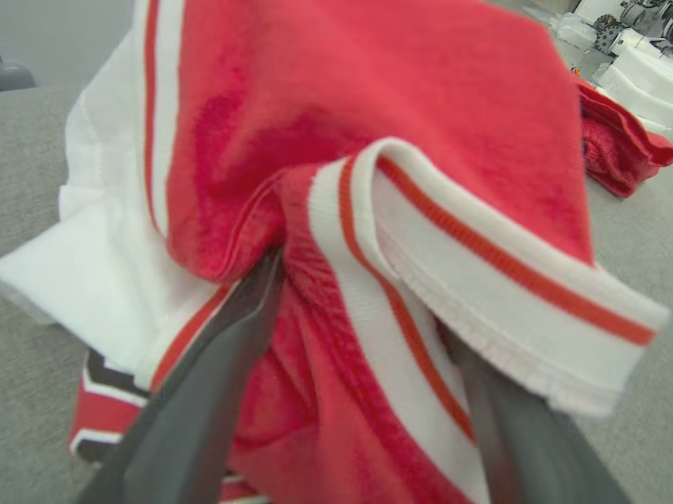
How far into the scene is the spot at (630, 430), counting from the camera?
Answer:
0.163 m
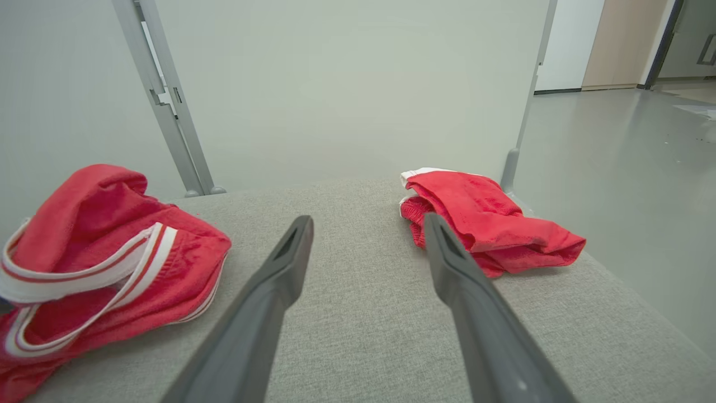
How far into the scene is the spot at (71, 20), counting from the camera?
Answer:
0.520 m
